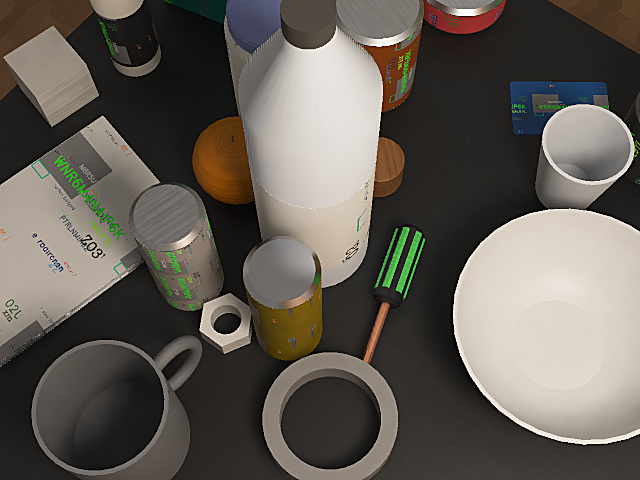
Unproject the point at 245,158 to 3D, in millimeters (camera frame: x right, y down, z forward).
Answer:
(-59, -64, 741)

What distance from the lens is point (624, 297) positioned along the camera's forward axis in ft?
2.431

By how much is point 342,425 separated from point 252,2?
328mm

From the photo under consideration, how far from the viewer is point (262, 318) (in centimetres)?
65.4

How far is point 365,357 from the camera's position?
72.6cm

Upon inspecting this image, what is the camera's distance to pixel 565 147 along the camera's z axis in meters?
0.784

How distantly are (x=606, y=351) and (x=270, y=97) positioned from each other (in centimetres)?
36.5

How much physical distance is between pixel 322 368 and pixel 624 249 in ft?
0.826

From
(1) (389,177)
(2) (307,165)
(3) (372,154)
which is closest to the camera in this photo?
(2) (307,165)

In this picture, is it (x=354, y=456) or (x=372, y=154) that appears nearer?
(x=372, y=154)

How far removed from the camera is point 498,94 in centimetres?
83.6

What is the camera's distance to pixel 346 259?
2.388ft

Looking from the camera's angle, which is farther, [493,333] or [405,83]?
[405,83]

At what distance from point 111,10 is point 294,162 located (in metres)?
0.281

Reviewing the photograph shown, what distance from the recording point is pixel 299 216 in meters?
0.637

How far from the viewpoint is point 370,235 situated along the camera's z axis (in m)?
0.783

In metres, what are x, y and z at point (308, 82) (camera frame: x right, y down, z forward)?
(-0.006, -0.088, 0.522)
